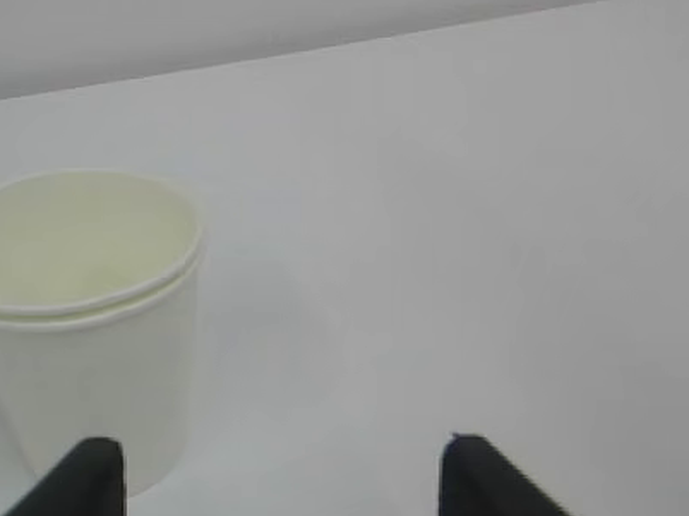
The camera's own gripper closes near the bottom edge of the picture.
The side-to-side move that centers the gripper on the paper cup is 3 inches to the left.
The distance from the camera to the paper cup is 11 inches.
